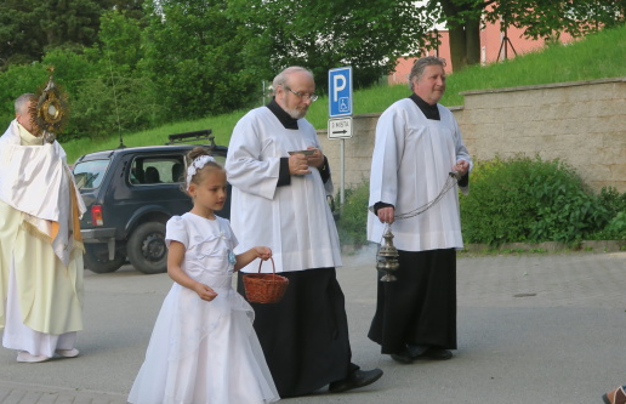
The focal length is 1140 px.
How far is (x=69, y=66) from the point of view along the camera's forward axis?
54.3 metres

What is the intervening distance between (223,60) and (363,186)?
2701 cm

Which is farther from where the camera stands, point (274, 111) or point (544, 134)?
point (544, 134)

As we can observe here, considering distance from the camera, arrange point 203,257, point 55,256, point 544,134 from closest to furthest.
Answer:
point 203,257, point 55,256, point 544,134

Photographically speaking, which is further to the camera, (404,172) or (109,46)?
(109,46)

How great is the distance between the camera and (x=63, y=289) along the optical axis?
33.0ft

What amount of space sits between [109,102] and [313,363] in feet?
133

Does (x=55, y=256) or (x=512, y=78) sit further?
(x=512, y=78)

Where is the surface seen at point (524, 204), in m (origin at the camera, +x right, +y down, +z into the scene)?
(3.17, 0.04, 16.88)

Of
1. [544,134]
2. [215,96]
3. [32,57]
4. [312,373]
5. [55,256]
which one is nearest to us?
[312,373]

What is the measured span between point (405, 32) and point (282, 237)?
76.4 ft

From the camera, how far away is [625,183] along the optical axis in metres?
17.1

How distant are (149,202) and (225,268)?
11362 mm

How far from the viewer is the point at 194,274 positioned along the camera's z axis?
20.1 feet

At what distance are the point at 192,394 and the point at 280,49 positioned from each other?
119 feet

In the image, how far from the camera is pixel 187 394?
590cm

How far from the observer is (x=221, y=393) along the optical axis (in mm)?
5865

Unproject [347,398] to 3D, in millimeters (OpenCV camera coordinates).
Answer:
(224, 1271, 7346)

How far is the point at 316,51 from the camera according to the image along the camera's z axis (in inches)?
1591

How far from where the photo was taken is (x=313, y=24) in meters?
30.0

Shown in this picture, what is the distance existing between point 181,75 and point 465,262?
31.9 meters

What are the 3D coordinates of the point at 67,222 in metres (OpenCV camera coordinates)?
(-2.19, 0.18, 10.27)

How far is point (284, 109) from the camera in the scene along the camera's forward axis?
7.57 metres
